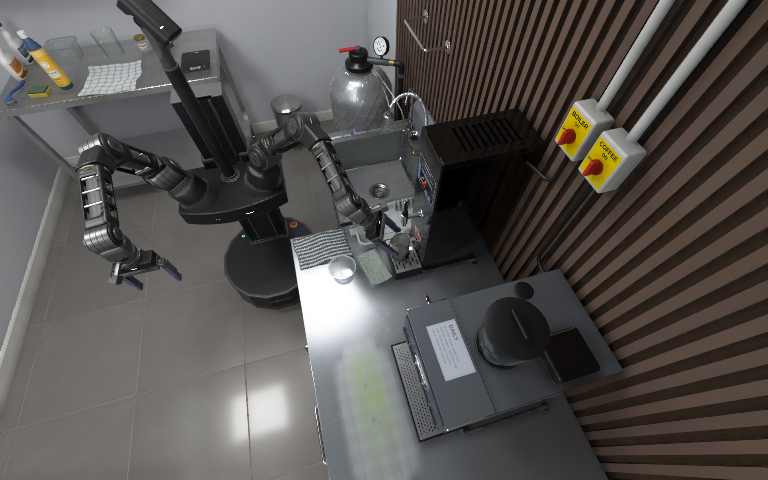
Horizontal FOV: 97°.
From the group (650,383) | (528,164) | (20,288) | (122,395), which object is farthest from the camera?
(20,288)

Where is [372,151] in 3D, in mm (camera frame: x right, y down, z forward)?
(-65, -498, 1916)

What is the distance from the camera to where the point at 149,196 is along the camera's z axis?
270.5 centimetres

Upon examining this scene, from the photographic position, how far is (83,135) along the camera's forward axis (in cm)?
270.4

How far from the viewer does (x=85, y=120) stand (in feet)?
8.449

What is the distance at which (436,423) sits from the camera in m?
0.841

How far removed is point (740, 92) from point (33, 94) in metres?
2.926

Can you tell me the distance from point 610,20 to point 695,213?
413 millimetres

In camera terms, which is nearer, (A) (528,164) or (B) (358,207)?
(A) (528,164)

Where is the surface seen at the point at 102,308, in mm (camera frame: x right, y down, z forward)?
(-1820, 443, 2201)

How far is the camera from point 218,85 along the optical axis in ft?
4.520

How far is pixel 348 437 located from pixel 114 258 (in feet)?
2.818

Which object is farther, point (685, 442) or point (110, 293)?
point (110, 293)

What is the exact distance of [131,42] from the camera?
88.43 inches

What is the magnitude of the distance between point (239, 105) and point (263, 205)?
170.0 cm

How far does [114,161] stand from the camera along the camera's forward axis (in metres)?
1.038

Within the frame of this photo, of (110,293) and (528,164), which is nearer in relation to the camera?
(528,164)

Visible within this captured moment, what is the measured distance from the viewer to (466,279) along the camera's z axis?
1366 millimetres

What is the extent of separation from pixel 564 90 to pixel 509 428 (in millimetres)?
997

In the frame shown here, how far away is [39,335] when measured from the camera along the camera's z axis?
6.916ft

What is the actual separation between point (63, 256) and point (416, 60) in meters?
2.729

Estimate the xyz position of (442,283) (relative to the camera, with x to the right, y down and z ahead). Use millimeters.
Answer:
(233, 173, 1357)

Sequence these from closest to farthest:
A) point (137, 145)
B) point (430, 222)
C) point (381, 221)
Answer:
point (430, 222) → point (381, 221) → point (137, 145)
